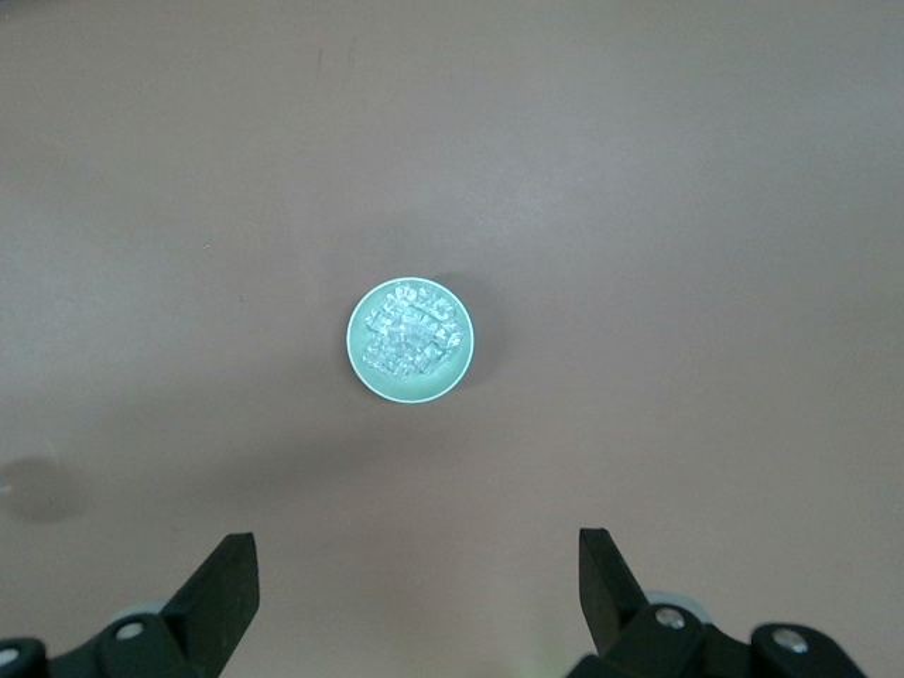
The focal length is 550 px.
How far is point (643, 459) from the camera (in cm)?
65.8
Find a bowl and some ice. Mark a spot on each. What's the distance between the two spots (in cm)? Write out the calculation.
Bowl: at (353, 341), depth ~ 58.4 cm
Ice: at (410, 341), depth ~ 60.4 cm
Offset across the image ~ 5.9 cm
Depth offset = 60.4 - 58.4 = 2.0 cm
Straight-line distance = sqrt(offset across the image**2 + depth offset**2) = sqrt(5.9**2 + 2.0**2) = 6.2 cm
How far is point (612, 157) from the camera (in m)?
0.608
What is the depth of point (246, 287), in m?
0.621
